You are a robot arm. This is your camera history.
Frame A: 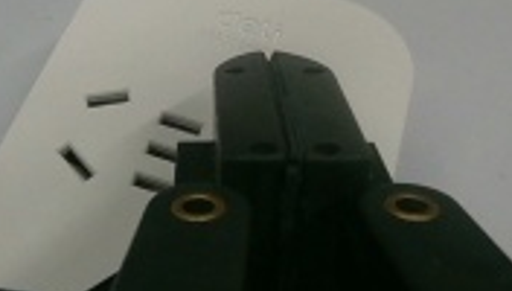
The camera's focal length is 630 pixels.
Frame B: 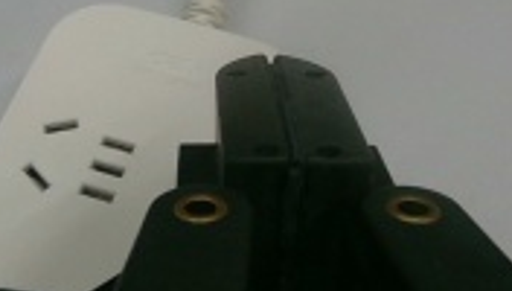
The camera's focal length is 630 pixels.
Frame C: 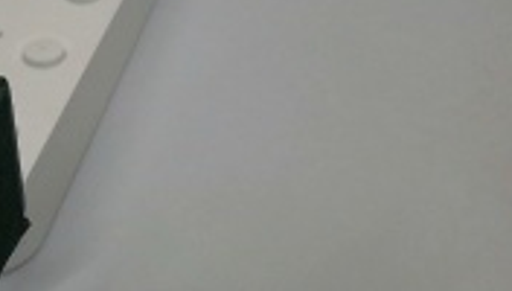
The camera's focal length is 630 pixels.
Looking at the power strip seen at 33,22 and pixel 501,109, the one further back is pixel 501,109.
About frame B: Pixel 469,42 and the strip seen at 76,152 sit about 139 millimetres from each other.
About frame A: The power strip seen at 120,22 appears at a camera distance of 123 millimetres.
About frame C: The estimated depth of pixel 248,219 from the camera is 220 millimetres.
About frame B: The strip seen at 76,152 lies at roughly 143 millimetres from the camera.
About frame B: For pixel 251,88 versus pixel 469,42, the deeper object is pixel 469,42.
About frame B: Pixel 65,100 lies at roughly 149 millimetres from the camera.
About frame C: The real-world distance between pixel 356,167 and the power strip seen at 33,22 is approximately 134 millimetres.
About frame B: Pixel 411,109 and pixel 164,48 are 84 millimetres apart.
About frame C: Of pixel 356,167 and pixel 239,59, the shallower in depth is pixel 356,167.
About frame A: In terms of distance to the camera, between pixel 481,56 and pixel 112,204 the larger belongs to pixel 481,56.
